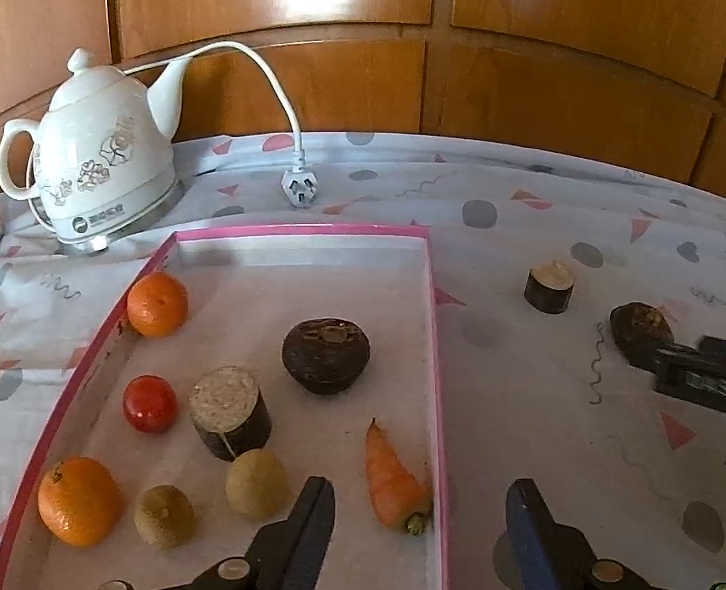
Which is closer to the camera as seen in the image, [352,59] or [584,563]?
[584,563]

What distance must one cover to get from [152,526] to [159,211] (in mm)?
337

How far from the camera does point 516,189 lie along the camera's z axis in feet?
1.33

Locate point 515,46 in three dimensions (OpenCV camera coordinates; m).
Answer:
(0.157, -0.292, 0.404)

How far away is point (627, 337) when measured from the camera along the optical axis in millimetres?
235

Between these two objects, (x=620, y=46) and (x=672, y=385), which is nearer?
(x=672, y=385)

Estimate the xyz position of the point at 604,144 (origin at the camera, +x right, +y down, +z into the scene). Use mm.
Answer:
(293, -206, 456)

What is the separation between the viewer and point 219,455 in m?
0.18

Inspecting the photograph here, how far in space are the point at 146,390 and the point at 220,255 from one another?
13.7 cm

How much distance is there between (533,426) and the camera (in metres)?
0.19

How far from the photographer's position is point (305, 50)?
1.382 ft

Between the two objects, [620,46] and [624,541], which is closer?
[624,541]

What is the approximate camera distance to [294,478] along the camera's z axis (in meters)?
0.17

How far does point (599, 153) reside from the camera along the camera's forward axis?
18.25 inches

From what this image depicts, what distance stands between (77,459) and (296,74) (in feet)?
1.42

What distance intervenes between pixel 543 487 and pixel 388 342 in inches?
4.47

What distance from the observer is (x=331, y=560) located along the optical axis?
14.1 centimetres
